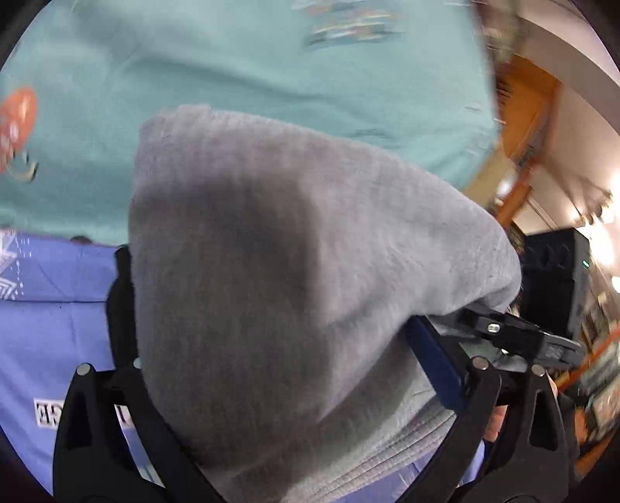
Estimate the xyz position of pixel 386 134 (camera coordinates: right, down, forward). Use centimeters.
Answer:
(13.8, -20.1, 38.1)

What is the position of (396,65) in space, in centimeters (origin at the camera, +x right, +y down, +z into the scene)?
(13.3, -28.0, 27.3)

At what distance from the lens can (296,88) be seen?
0.810ft

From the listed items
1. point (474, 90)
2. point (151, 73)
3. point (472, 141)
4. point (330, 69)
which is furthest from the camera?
point (472, 141)

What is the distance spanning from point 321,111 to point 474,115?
495 mm

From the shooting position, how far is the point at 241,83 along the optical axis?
8.33 inches

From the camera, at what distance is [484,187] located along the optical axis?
75.2 centimetres

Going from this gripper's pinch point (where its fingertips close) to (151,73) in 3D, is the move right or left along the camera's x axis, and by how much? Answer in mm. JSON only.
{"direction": "left", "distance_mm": 157}

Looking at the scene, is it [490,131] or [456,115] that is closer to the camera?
[456,115]

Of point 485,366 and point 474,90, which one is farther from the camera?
point 474,90

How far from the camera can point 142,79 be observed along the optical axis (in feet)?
0.491

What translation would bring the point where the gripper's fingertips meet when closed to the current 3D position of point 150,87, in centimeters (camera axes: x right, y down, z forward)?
(-16.2, -19.6, 3.1)

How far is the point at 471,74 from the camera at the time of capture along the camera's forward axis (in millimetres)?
350

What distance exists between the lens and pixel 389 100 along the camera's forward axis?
323 mm

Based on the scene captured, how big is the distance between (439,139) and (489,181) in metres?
0.497

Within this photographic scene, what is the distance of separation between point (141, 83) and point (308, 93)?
0.201 metres

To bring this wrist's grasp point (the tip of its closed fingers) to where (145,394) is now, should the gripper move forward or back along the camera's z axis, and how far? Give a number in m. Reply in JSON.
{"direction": "back", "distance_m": 0.081}

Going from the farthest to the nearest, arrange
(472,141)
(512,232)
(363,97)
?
(512,232)
(472,141)
(363,97)

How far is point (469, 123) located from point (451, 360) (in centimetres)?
66.6

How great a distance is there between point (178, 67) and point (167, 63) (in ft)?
0.041

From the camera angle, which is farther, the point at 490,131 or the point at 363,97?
the point at 490,131

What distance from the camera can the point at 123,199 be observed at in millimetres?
240

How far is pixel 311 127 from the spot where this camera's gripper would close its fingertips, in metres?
0.263

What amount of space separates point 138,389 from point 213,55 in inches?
10.68

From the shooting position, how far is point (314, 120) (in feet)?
0.972

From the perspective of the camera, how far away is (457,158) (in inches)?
22.49

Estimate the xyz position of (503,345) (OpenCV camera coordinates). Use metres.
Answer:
(0.138, 0.071, 0.117)
